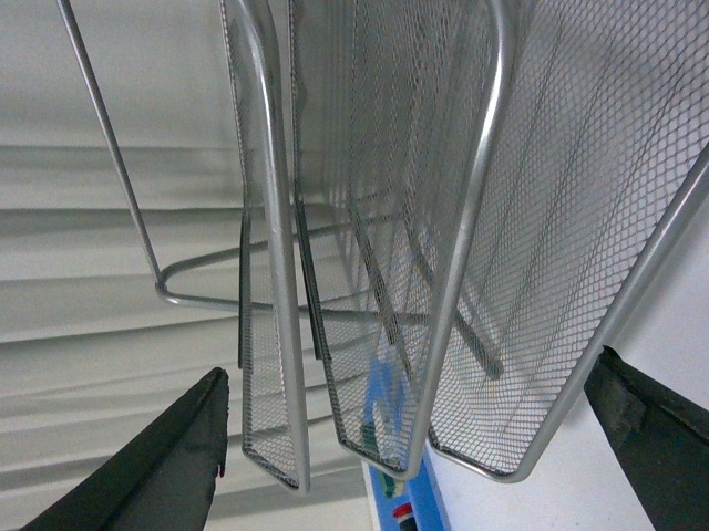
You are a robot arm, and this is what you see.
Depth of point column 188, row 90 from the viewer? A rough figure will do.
About 41 centimeters

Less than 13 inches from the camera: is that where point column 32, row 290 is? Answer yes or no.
No

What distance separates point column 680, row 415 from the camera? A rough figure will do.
About 8 centimeters

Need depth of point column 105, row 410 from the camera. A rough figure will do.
About 70 centimeters

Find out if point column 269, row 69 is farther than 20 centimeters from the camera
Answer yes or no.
No

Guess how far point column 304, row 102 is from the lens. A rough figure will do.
About 44 centimeters

